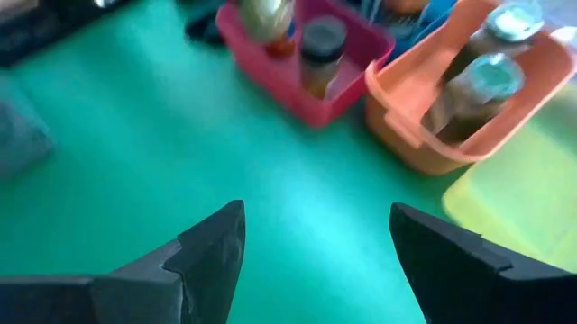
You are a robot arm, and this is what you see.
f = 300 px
How far does the TCP still need to travel forward to reach the level of the orange tray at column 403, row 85? Tell me briefly.
Answer: Still 29.5 cm.
Sideways move to line up with the orange tray, please. Tell me briefly.
Answer: 13.2 cm to the right, more or less.
